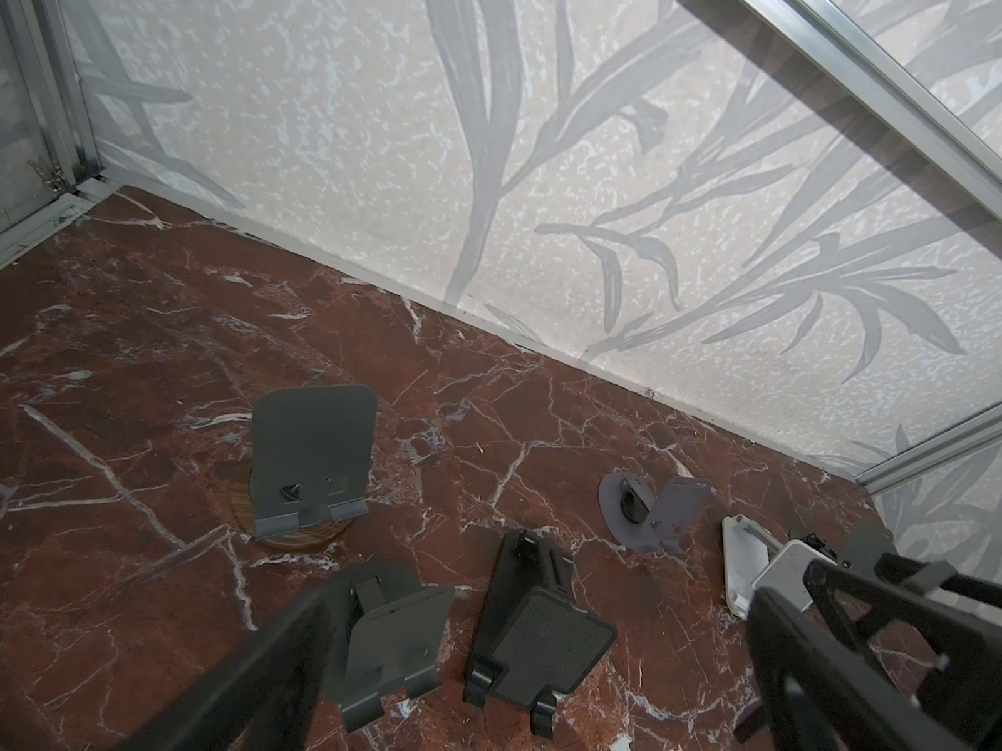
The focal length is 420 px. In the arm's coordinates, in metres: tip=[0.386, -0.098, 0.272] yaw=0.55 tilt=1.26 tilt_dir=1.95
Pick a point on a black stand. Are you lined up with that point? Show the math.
Black stand: pixel (543, 643)
Spot straight below the gripper: (353, 730)
Gap right in the picture ≈ 0.103 m
Gap up in the picture ≈ 0.042 m
Picture right, in the arm's axes = (cos(yaw), sin(yaw)) = (cos(0.55), sin(0.55)) = (0.853, 0.523)
Picture up, in the arm's axes = (-sin(yaw), cos(yaw)) = (-0.523, 0.853)
Move = gap right · picture right + gap up · picture up = 0.103 · (0.853, 0.523) + 0.042 · (-0.523, 0.853) = (0.066, 0.090) m
New position = tip + move = (0.386, -0.098) + (0.066, 0.090) = (0.452, -0.008) m
Distance to move = √(0.066² + 0.090²) = 0.112 m
Lined up (within 0.02 m)? 0.112 ≥ 0.02, so no
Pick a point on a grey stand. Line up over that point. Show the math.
Grey stand: pixel (647, 522)
Spot straight below the gripper: (353, 730)
Gap right in the picture ≈ 0.230 m
Gap up in the picture ≈ 0.153 m
Picture right, in the arm's axes = (cos(yaw), sin(yaw)) = (cos(0.55), sin(0.55)) = (0.853, 0.523)
Picture up, in the arm's axes = (-sin(yaw), cos(yaw)) = (-0.523, 0.853)
Move = gap right · picture right + gap up · picture up = 0.230 · (0.853, 0.523) + 0.153 · (-0.523, 0.853) = (0.116, 0.251) m
New position = tip + move = (0.386, -0.098) + (0.116, 0.251) = (0.502, 0.153) m
Distance to move = √(0.116² + 0.251²) = 0.277 m
Already lined up (within 0.02 m)? 0.277 ≥ 0.02, so no
